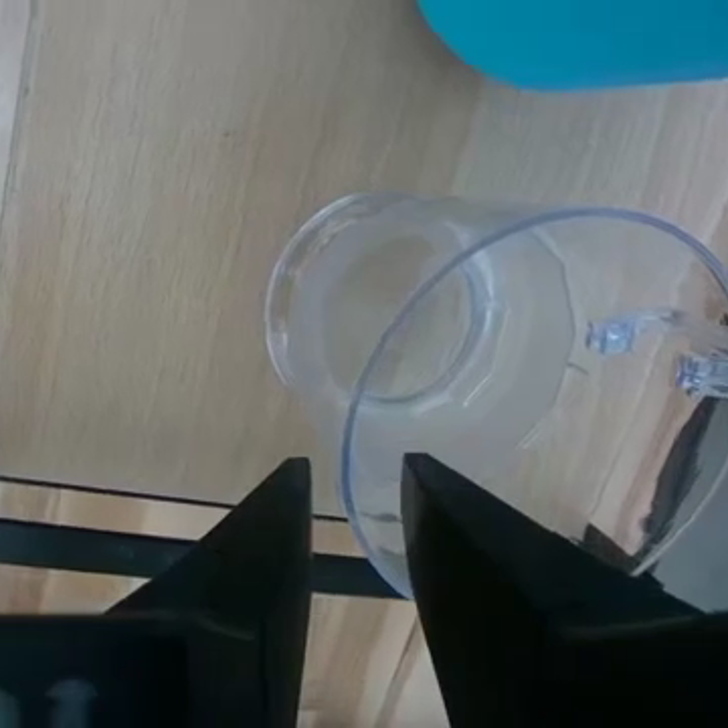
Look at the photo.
On the wrist camera, does the arm need to shift up or down to be pointed dead at the blue mug at (611, 41)?
up

does the gripper need to shift left to line up with the blue mug at (611, 41)
(Y/N)
N

What distance separates the blue mug at (611, 41) from the camera? Report lengths in millimetres. Digits only.
109

